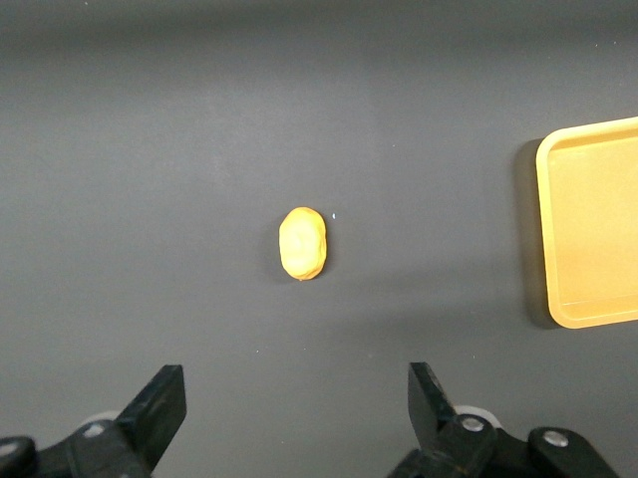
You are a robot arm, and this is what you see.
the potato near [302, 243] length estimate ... 92 mm
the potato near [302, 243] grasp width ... 61 mm
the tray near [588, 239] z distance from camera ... 514 mm
